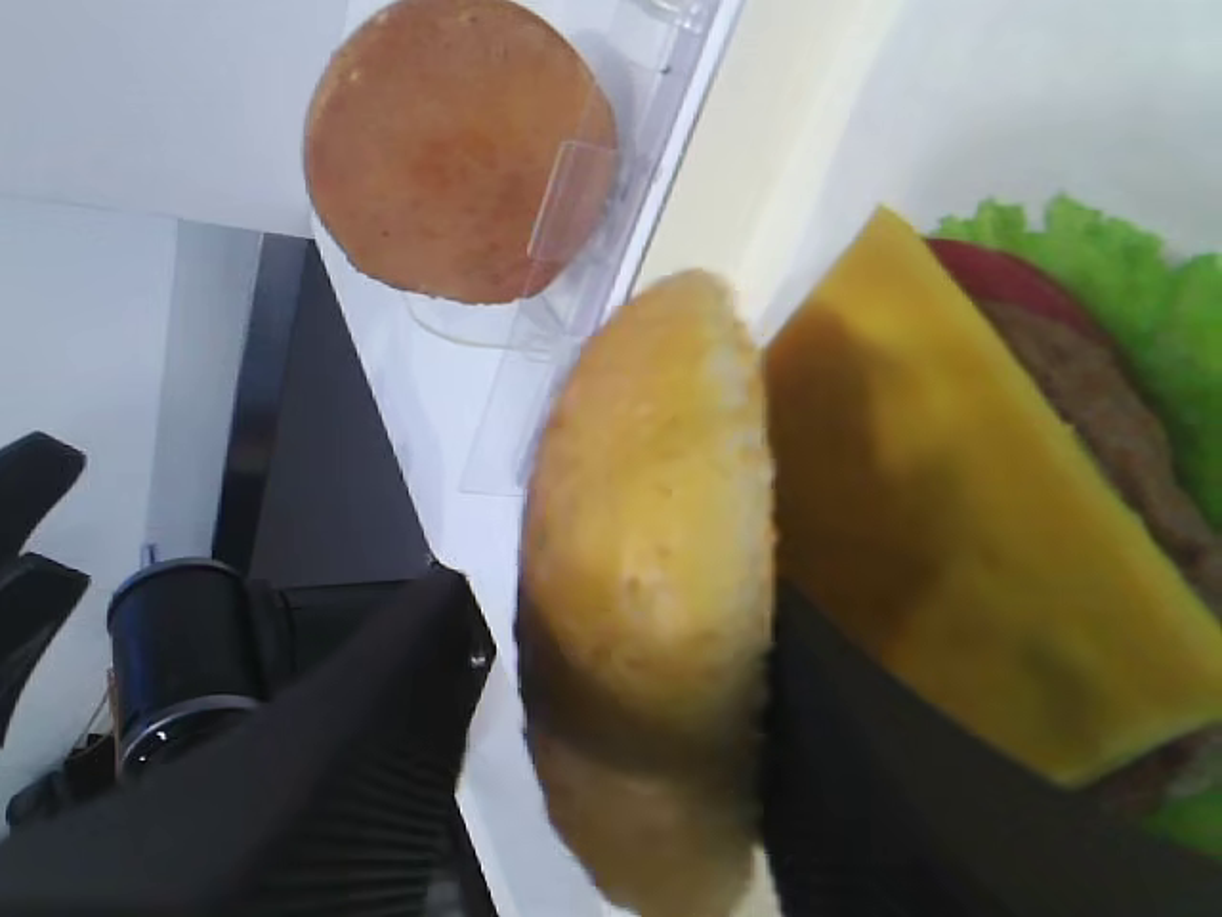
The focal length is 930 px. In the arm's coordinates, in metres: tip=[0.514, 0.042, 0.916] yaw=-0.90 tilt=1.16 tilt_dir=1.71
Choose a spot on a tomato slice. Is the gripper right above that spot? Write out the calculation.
Tomato slice: pixel (1003, 277)
Spot straight below the gripper: (612, 620)
Error right in the image ≈ 0.014 m
Error up in the image ≈ 0.050 m
Image right, in the arm's axes = (cos(yaw), sin(yaw)) = (cos(-0.90), sin(-0.90)) = (0.622, -0.783)
Image up, in the arm's axes = (-sin(yaw), cos(yaw)) = (0.783, 0.622)
Move = error right × image right + error up × image up = 0.014 × (0.622, -0.783) + 0.050 × (0.783, 0.622) = (0.048, 0.020) m
New position = tip + move = (0.514, 0.042) + (0.048, 0.020) = (0.562, 0.062) m
Distance to move = √(0.048² + 0.020²) = 0.052 m
Lined up (within 0.02 m)? 0.052 ≥ 0.02, so no
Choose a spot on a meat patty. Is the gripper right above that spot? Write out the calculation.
Meat patty: pixel (1117, 430)
Spot straight below the gripper: (612, 620)
Error right in the image ≈ 0.033 m
Error up in the image ≈ 0.024 m
Image right, in the arm's axes = (cos(yaw), sin(yaw)) = (cos(-0.90), sin(-0.90)) = (0.622, -0.783)
Image up, in the arm's axes = (-sin(yaw), cos(yaw)) = (0.783, 0.622)
Move = error right × image right + error up × image up = 0.033 × (0.622, -0.783) + 0.024 × (0.783, 0.622) = (0.039, -0.011) m
New position = tip + move = (0.514, 0.042) + (0.039, -0.011) = (0.553, 0.031) m
Distance to move = √(0.039² + (-0.011)²) = 0.041 m
Lined up (within 0.02 m)? 0.041 ≥ 0.02, so no
